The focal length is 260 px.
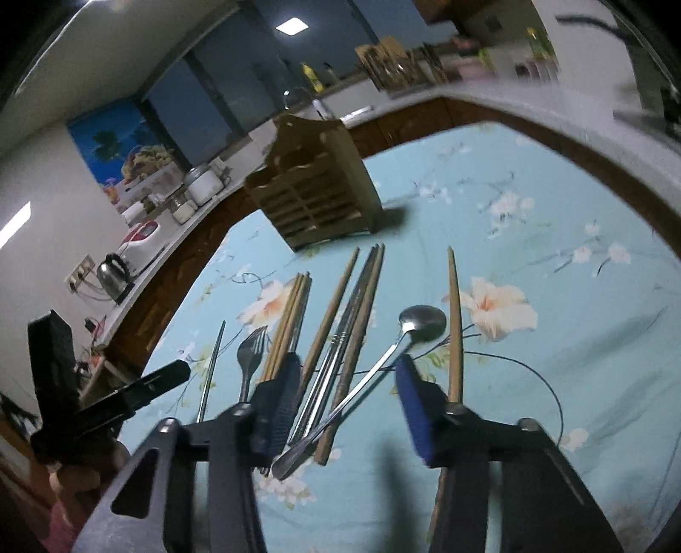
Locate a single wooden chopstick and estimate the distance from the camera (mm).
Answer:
[454, 323], 180 mm

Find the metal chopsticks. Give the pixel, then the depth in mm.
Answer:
(336,366), 205 mm

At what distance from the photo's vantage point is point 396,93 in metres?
1.236

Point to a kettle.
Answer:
(113,272)

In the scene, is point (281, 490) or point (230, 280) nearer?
point (281, 490)

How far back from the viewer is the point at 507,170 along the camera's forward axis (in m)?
0.285

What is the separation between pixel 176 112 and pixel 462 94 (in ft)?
7.765

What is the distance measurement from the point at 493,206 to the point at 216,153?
7.840 ft

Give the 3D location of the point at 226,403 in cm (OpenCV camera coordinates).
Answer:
(-12.2, 11.5, 23.1)

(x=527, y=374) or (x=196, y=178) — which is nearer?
(x=527, y=374)

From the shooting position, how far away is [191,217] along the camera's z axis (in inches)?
62.91

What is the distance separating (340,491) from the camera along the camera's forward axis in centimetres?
13.0

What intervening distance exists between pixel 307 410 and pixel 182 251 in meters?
1.323

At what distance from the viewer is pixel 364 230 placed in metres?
0.335

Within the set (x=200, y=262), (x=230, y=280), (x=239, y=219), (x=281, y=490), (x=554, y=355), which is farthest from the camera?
(x=239, y=219)

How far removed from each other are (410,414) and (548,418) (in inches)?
3.75

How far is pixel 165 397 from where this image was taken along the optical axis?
28.8 centimetres

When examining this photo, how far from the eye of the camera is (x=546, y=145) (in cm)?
29.3

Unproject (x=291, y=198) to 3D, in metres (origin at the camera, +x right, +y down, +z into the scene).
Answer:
(-0.071, -0.121, 0.322)

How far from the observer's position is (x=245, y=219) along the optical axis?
72.8 cm

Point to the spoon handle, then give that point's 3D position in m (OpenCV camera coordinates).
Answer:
(370,379), at (0.018, 0.063, 0.183)
